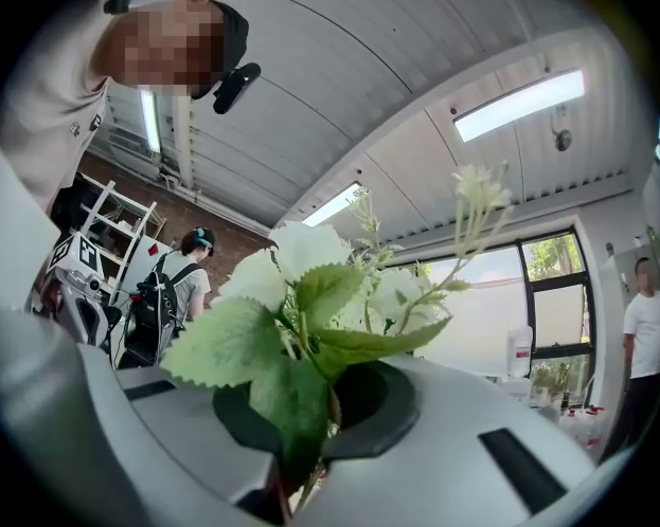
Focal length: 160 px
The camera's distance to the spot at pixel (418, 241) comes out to 2.54 m.
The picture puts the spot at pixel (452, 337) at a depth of 1.94 m.
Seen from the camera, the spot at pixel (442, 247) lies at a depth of 2.26 m.
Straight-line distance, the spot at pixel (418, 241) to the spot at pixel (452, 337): 1.61 m.
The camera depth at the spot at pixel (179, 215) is 2.20 m.
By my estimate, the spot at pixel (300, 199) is 2.16 m from the camera.
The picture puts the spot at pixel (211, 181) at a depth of 2.26 m.
